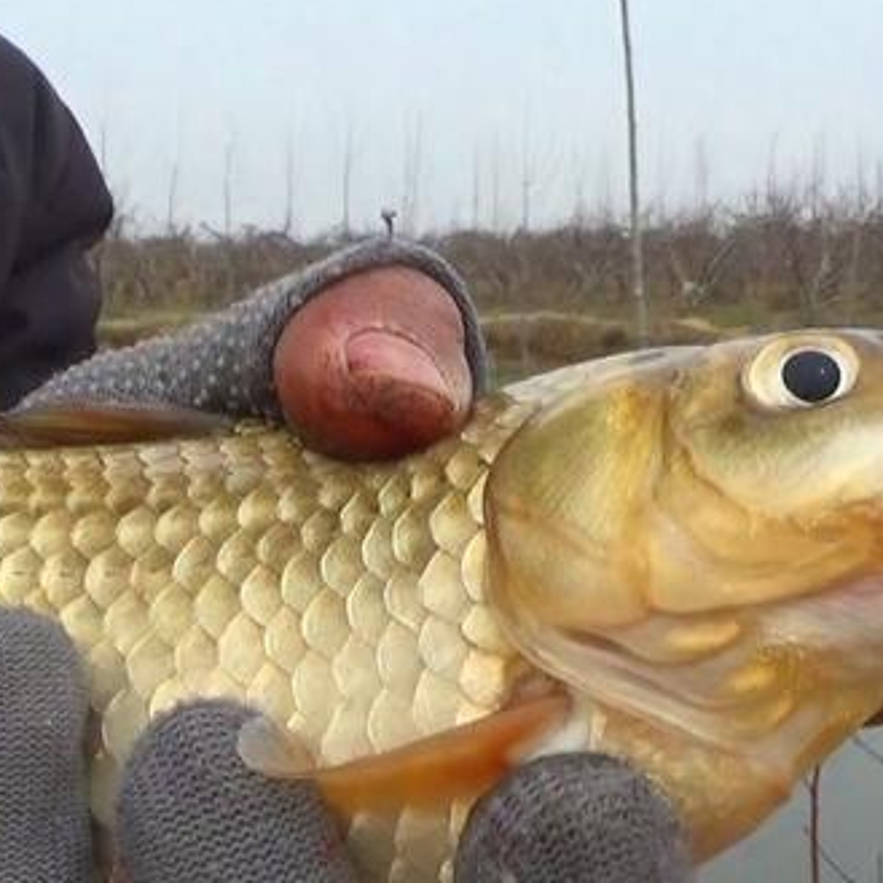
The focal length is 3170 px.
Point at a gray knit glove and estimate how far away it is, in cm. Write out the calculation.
Position in the image: (248, 342)
Opposite edges: (28, 401), (457, 277)
Size in pixels = √((457 - 28)² + (401 - 277)²) = 447 px
True size ≈ 5.3 cm
Depth = focal length × true size / size in pixels = 3170 × 5.3 / 447 = 37.6 cm
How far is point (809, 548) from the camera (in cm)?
32.2
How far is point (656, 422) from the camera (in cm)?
33.3
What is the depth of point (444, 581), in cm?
33.4
